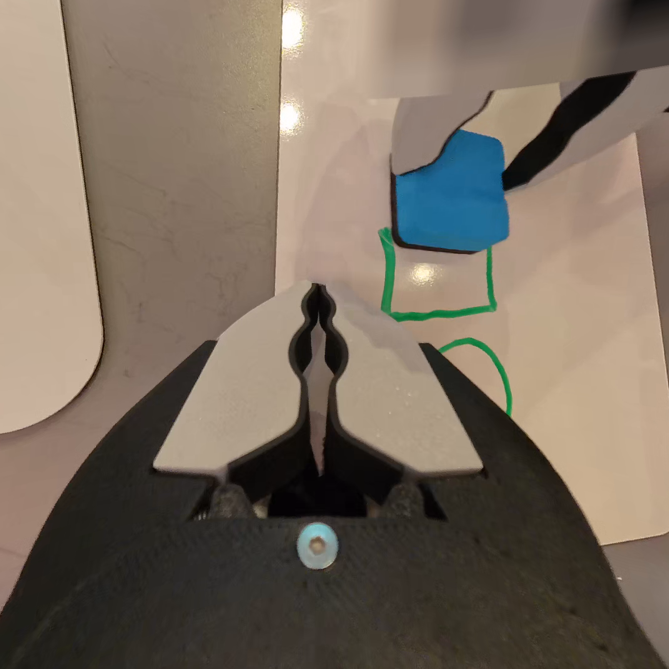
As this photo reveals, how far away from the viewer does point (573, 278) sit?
0.629ft

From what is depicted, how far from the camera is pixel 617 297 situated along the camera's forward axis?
7.91 inches

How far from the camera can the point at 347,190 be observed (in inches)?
6.08

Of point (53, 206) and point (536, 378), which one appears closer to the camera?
point (53, 206)

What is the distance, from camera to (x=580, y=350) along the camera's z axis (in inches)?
7.44

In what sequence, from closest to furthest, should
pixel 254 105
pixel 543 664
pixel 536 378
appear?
pixel 543 664 → pixel 254 105 → pixel 536 378

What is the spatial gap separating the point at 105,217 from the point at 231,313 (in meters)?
0.060

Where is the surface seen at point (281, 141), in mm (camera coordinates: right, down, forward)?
(-24, -88, 146)

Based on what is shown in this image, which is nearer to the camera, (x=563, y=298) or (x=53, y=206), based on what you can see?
(x=53, y=206)

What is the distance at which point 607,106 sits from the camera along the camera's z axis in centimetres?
11.2

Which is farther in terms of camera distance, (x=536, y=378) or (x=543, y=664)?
(x=536, y=378)

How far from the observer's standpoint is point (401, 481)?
0.215 ft

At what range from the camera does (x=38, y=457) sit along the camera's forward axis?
11.2 centimetres

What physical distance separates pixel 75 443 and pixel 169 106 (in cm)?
13.7

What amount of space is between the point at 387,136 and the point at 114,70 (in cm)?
12.2

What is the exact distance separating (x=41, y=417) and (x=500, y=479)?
0.452 ft

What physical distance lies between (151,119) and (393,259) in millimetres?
120

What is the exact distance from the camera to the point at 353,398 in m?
0.079

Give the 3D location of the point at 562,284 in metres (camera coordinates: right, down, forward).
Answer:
(0.124, -0.028, 0.189)

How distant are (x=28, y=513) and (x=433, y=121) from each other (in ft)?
0.619

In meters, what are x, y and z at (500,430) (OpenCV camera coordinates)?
(0.034, 0.020, 0.074)

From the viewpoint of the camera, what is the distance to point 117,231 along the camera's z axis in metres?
0.124

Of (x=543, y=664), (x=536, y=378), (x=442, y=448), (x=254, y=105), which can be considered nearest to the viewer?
(x=543, y=664)
